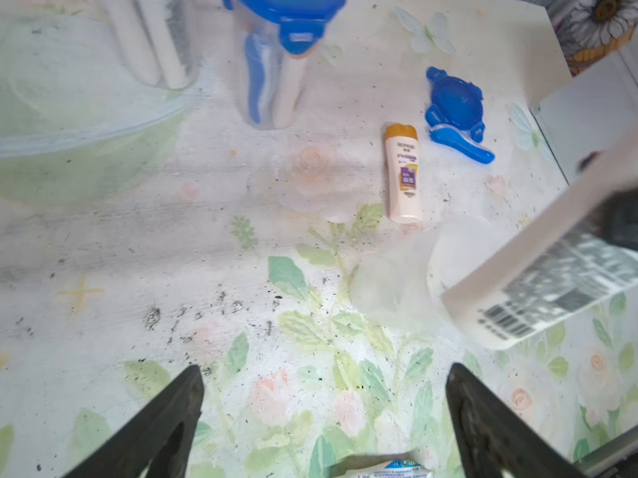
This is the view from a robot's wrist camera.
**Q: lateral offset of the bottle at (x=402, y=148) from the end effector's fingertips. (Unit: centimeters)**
right: 9.3

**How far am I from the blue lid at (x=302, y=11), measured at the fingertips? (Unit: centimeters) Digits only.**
20.7

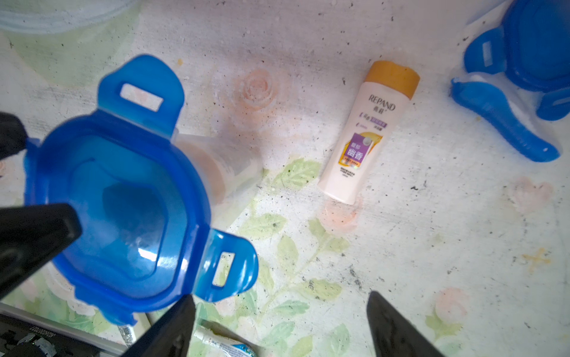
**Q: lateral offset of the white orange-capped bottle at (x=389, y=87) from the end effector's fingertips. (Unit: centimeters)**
right: 9.1

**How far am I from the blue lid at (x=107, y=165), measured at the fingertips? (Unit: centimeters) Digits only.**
9.4

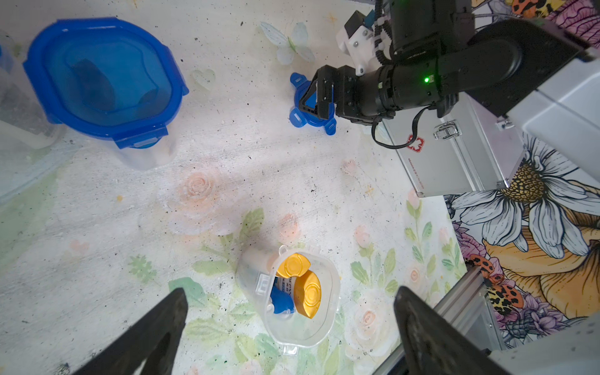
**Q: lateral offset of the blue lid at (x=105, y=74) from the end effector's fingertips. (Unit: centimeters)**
left: 13.2

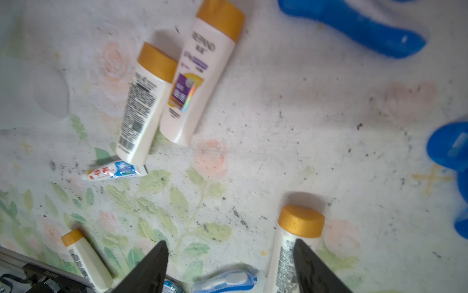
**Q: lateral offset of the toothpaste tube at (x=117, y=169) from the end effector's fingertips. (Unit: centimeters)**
left: 15.2

